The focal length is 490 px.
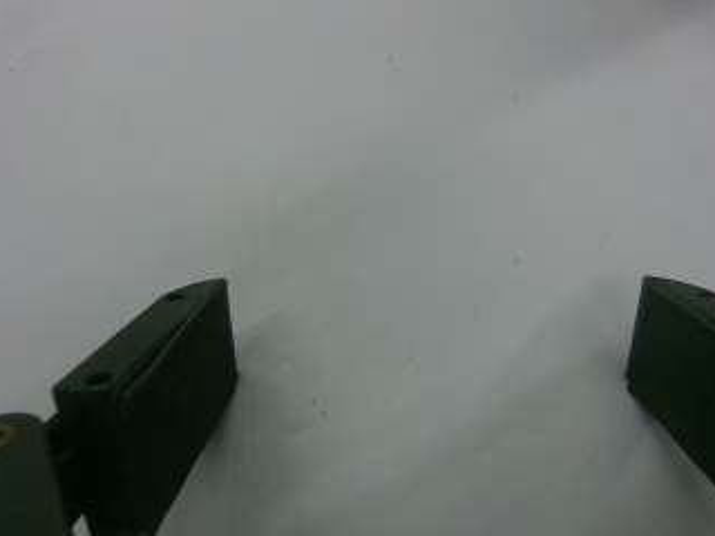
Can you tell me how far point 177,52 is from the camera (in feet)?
0.523

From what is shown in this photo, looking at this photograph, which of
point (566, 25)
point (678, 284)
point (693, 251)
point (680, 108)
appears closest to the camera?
point (678, 284)

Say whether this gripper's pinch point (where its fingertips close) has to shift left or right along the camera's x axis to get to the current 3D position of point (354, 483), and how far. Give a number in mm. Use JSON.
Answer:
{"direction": "left", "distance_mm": 19}

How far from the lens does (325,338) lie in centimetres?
10.8

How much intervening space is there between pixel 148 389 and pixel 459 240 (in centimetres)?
7.9

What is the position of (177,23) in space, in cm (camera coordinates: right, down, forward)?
(-6.0, -8.2, 16.7)

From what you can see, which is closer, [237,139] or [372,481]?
[372,481]

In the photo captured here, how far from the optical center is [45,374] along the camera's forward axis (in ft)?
0.357

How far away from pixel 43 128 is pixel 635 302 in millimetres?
166

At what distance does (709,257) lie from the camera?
111 millimetres

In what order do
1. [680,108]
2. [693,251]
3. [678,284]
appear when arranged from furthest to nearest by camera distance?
[680,108] → [693,251] → [678,284]

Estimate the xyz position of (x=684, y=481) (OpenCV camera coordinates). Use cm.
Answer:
(6.4, 4.2, 8.9)

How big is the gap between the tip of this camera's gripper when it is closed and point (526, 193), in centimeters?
4.0

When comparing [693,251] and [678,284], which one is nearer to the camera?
[678,284]

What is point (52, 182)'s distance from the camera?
13.5 centimetres

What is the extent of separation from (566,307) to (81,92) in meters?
0.152

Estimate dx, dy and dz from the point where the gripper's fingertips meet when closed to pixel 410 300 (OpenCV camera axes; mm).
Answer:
(-6, 0, -1)

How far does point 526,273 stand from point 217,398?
0.073 m

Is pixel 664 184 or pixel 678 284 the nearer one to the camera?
pixel 678 284

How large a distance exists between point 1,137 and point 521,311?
0.150 meters

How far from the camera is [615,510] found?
88 mm

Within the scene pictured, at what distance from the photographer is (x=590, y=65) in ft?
0.479

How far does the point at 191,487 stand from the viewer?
0.313ft

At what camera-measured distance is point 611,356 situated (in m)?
0.102

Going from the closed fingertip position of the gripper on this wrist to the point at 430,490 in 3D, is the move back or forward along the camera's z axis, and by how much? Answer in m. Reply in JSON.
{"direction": "back", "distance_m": 0.021}

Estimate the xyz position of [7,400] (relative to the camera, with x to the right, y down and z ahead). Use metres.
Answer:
(-0.073, 0.028, 0.107)
